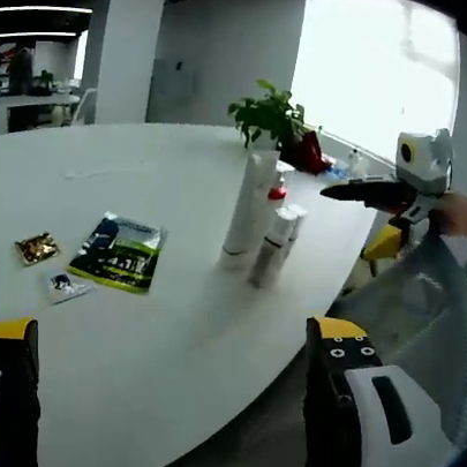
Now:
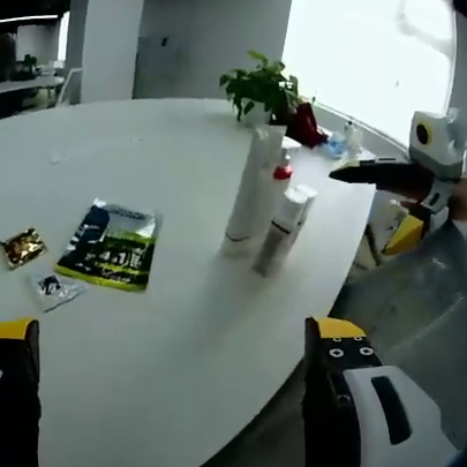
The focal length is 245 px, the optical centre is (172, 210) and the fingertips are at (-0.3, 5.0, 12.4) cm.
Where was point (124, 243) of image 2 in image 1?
[130, 251]
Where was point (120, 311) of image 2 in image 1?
[123, 312]
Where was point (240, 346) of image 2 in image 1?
[232, 347]
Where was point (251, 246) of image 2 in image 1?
[247, 259]
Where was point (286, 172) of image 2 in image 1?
[280, 193]
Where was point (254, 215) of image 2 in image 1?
[249, 231]
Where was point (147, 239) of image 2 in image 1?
[151, 250]
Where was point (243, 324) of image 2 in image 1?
[236, 328]
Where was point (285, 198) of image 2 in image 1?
[277, 216]
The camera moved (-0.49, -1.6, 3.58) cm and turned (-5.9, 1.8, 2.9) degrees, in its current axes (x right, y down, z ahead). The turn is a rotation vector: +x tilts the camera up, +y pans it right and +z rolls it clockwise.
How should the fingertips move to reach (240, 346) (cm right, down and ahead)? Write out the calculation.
In image 1: (232, 347)
Lens distortion: large, but it mostly cancels out here
Without the rotation = (232, 347) rotated by (5.9, -1.8, -2.9) degrees = (227, 312)
Parallax in y = 312 - 346 = -34 px
Pixels from centre = 312 - 210 = 102 px
Depth = (focal length · move down - pixels from centre · move ahead) / parallax = (245 · (-1.6) - 102 · 3.58) / (-34) = (-392 - 365.16) / (-34) = -757.16 / (-34) = 22.3 cm
Right of the camera ≈ 7.2 cm
Down from the camera ≈ 14.5 cm
From the fingertips = (right, down, depth) - fingertips = (7.2, 14.5, 22.3) - (-0.3, 5.0, 12.4) = (7.5, 9.5, 9.9) cm
If I closed now, would that point be between the fingertips? no
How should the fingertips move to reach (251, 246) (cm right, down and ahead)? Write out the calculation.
In image 1: (247, 259)
Lens distortion: too large to triangulate
Depth by eye ≈ 34.2 cm
Right of the camera ≈ 11.7 cm
Down from the camera ≈ 5.3 cm
From the fingertips = (right, down, depth) - fingertips = (11.7, 5.3, 34.2) - (-0.3, 5.0, 12.4) = (12.0, 0.3, 21.8) cm
If I closed now, would that point be between the fingertips? no
